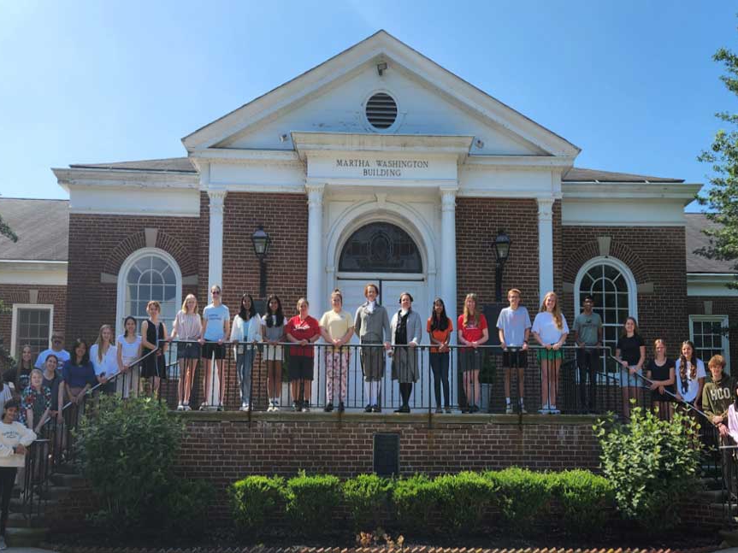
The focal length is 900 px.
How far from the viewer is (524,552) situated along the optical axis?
1015 cm

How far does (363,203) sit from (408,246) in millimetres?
1130

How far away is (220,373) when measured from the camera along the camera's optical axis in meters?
12.3

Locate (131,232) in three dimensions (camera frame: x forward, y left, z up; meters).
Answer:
(16.74, 4.38, 0.82)

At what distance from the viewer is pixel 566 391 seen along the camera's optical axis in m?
13.8

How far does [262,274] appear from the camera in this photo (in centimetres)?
1539

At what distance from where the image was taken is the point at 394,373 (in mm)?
12348

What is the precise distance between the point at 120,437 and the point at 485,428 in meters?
4.75

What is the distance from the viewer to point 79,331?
1628 cm

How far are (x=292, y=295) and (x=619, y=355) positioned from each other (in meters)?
5.63

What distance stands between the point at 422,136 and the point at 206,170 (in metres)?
3.78

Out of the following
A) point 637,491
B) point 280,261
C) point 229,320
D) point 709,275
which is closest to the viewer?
point 637,491

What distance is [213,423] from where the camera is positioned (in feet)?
39.1

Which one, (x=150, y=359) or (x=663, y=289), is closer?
(x=150, y=359)

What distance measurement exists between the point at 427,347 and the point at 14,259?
12777 millimetres

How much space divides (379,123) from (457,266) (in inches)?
114

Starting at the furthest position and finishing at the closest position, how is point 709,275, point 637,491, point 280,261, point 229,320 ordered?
point 709,275, point 280,261, point 229,320, point 637,491

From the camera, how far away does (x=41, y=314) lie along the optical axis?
21.2 metres

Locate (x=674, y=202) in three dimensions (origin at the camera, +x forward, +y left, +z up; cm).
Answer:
(1721, -584, 141)

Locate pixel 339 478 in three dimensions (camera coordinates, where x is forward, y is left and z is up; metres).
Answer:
(11.69, 0.39, -2.61)

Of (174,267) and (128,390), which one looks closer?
(128,390)

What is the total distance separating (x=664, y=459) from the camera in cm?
1076

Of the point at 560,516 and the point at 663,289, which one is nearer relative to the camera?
the point at 560,516
